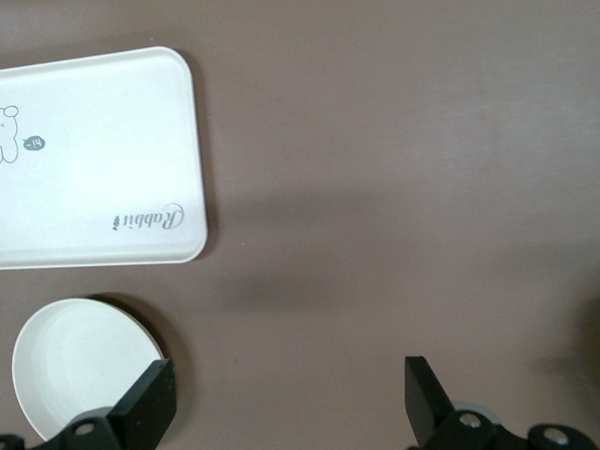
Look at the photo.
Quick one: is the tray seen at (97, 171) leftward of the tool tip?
Yep
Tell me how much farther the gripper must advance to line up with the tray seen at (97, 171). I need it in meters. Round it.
Looks like 0.27 meters.
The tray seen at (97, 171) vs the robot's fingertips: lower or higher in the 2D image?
The tray seen at (97, 171) is higher in the 2D image.
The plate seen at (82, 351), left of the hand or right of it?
Left, that's it.
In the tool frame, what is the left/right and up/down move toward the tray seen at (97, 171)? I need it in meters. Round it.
Go 0.23 meters to the left and 0.09 meters up.
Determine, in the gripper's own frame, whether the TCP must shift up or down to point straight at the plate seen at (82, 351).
Shift down.
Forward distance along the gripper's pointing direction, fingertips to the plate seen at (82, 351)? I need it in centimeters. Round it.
Approximately 29 centimeters.
